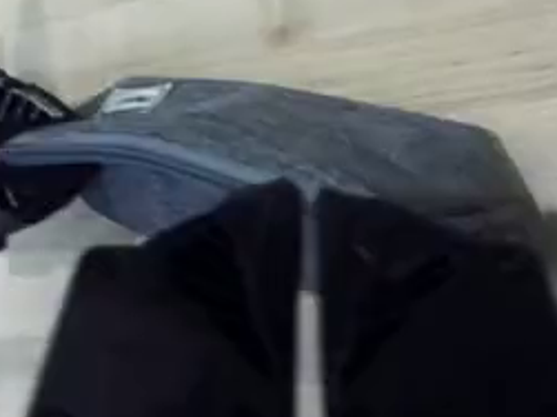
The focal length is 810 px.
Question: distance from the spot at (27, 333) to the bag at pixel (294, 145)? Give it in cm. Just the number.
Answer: 24.2

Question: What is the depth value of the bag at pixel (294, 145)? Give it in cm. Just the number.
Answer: 29.0

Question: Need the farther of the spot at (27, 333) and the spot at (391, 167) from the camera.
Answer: spot at (27, 333)

